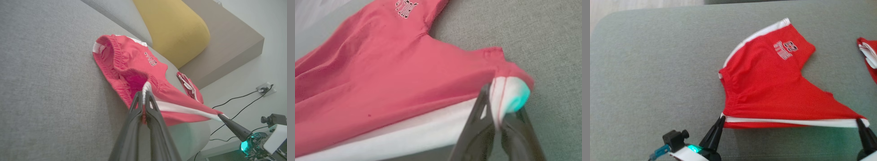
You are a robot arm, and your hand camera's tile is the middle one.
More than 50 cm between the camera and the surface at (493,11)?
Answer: no
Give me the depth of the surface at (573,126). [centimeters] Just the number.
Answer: 15.9
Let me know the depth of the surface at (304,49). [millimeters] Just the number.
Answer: 490
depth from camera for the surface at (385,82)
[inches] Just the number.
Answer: 9.9
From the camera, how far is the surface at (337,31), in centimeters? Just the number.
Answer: 35.4
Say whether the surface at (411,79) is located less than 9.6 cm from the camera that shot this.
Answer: no
